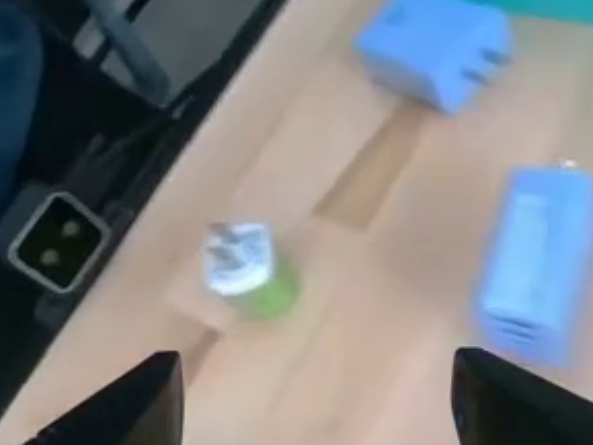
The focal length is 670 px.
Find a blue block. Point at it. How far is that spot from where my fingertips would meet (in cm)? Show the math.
Where the fingertips would meet: pixel (330, 373), depth ≈ 10.9 cm
Blue block: pixel (433, 42), depth ≈ 30.3 cm
Ahead = object depth - fingertip depth = 30.3 - 10.9 = 19.4 cm
Right of the fingertips ≈ 6.6 cm
Down from the fingertips ≈ -11.8 cm
Straight-line distance = √(ahead² + right² + down²) = √(19.4² + 6.6² + (-11.8)²) = 23.6 cm
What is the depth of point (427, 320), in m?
0.270
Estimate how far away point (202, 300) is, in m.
0.326
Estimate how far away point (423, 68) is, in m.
0.299
